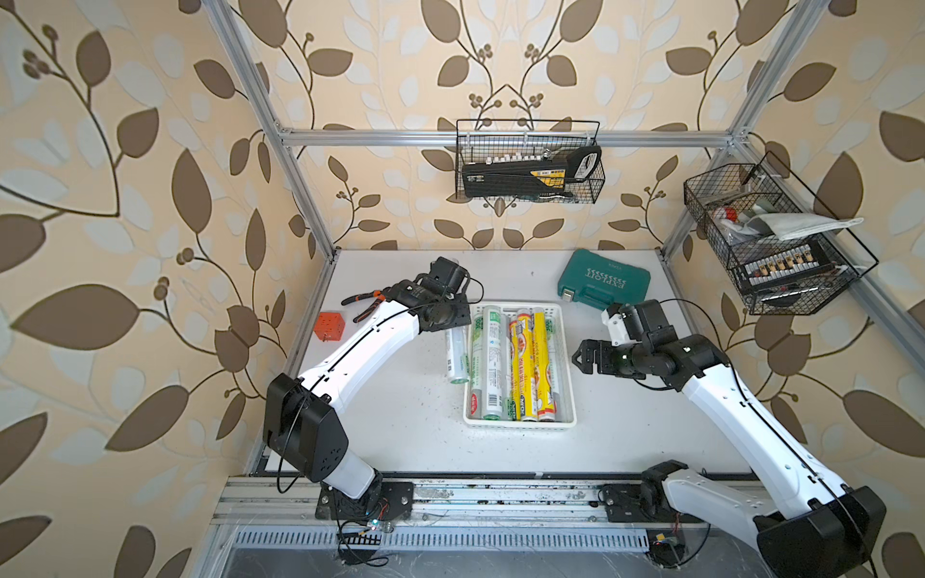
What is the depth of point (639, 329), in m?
0.608
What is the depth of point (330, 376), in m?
0.457
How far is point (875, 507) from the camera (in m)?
0.382
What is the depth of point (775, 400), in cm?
82.7
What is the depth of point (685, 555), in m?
0.698
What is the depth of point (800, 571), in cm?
39.9
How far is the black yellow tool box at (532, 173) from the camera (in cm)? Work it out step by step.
Actual size ≈ 9.5 cm
Edge pixels: (530, 153), (533, 193)
Size in pixels = sqrt((533 - 530)^2 + (193 - 153)^2) = 40 px
Focal length ≈ 350 px
Depth = focal length * actual size / size in pixels = 350 * 9.5 / 40 = 83.1 cm
